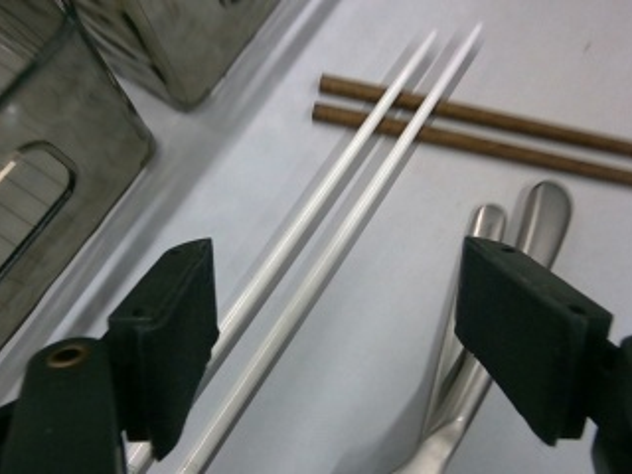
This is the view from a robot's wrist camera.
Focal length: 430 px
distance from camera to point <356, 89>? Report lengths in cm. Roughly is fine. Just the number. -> 19
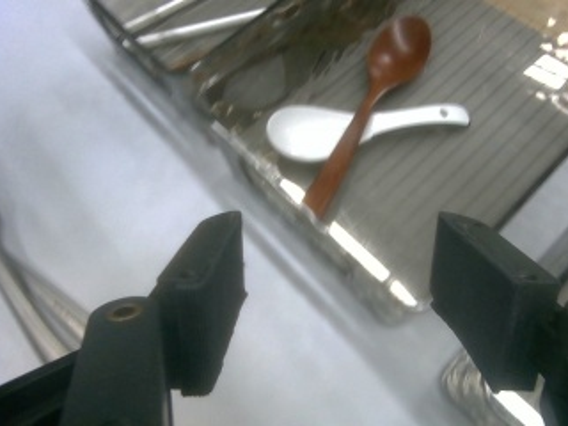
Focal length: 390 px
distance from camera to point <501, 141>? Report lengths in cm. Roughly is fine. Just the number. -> 25
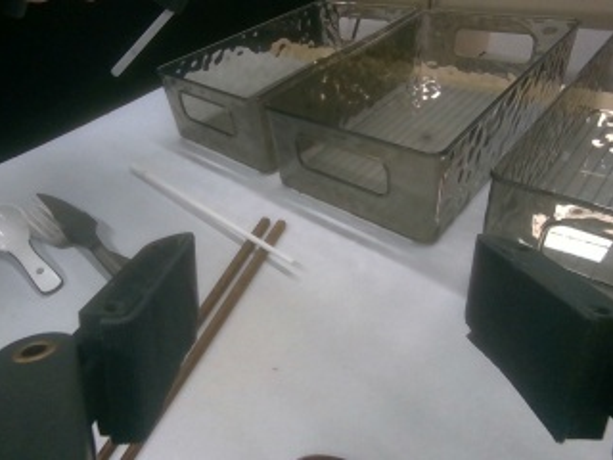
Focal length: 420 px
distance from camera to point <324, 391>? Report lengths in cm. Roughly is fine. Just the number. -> 23
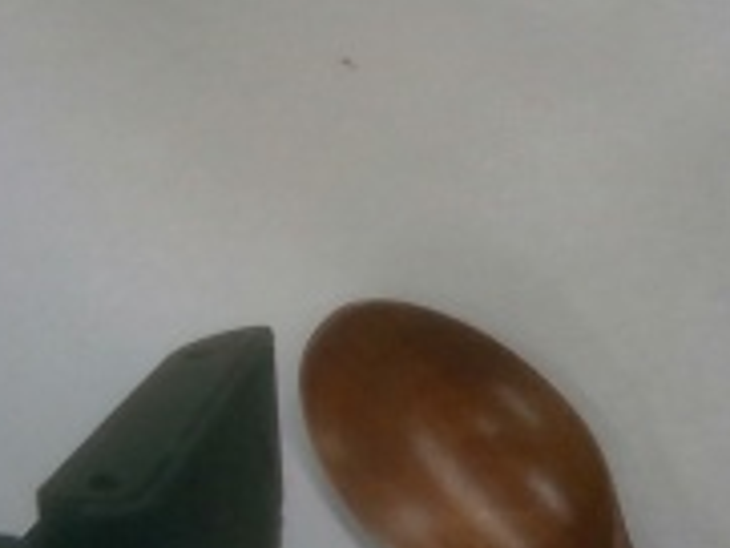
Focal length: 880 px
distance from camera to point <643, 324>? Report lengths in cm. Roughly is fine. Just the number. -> 17
